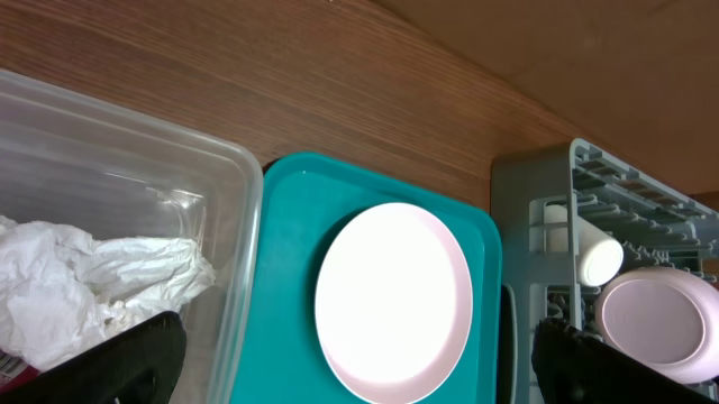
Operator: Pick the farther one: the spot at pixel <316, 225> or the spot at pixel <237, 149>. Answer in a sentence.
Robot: Comparing the spot at pixel <316, 225> with the spot at pixel <237, 149>, the object at greater depth is the spot at pixel <316, 225>.
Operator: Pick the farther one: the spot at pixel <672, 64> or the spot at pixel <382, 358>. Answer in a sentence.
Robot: Comparing the spot at pixel <672, 64> with the spot at pixel <382, 358>, the object at greater depth is the spot at pixel <672, 64>.
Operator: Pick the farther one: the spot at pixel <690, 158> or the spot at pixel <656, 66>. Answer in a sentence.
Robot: Comparing the spot at pixel <690, 158> with the spot at pixel <656, 66>, the object at greater depth is the spot at pixel <690, 158>.
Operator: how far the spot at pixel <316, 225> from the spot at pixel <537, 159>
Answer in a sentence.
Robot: Measured point to point, the spot at pixel <316, 225> and the spot at pixel <537, 159> are 11.1 in apart.
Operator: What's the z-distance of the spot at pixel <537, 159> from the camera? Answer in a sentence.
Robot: The picture puts the spot at pixel <537, 159> at a depth of 17.1 in.
